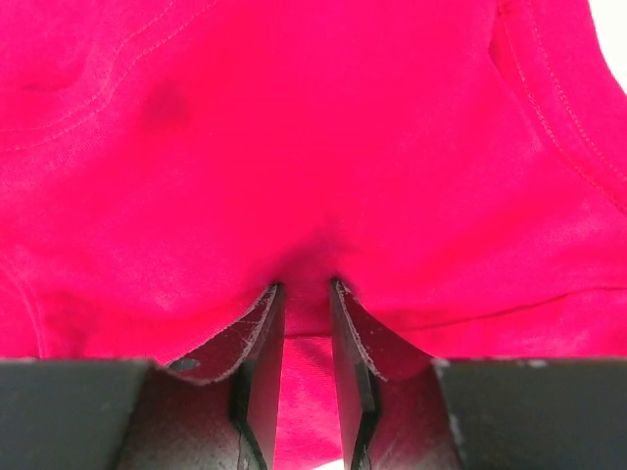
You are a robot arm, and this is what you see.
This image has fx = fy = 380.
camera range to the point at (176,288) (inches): 6.0
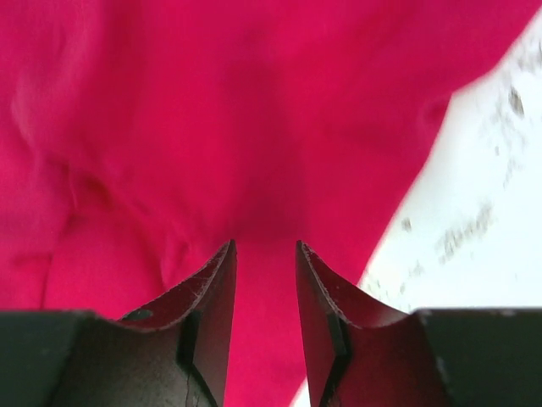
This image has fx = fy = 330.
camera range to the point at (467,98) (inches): 6.5
